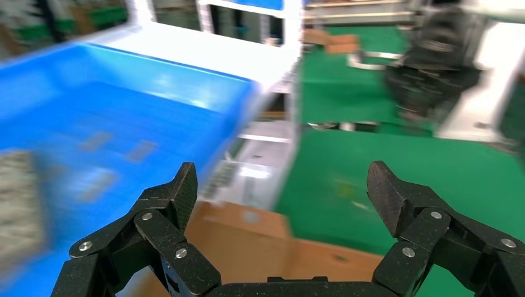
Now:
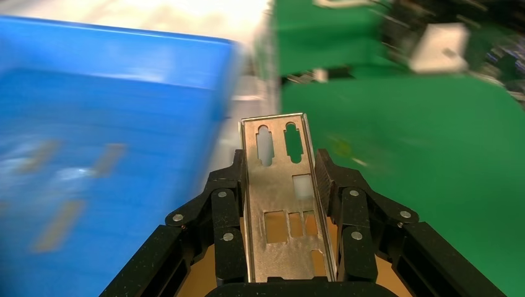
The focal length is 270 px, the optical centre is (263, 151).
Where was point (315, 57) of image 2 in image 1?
[341, 110]
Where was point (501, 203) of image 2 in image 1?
hidden
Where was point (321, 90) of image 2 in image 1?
[336, 137]
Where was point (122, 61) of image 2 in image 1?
[170, 86]
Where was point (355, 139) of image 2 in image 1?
[360, 185]
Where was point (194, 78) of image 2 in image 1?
[221, 106]
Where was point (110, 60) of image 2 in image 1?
[162, 84]
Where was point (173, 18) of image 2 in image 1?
[217, 61]
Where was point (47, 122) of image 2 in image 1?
[108, 121]
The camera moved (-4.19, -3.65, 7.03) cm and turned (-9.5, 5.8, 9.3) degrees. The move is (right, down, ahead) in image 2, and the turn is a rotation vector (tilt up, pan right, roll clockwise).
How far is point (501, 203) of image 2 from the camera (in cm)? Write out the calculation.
Same point in image 1: hidden, so can't triangulate
Depth ~ 48.5 cm
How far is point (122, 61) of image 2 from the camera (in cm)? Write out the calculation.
Same point in image 1: (170, 86)
Lens distortion: small
With the camera's turn undone = (170, 86) rotated by (9.5, -5.8, -9.3) degrees = (118, 52)
Parallax in y = 52 - 61 = -9 px, too small to triangulate
Depth ~ 36.9 cm
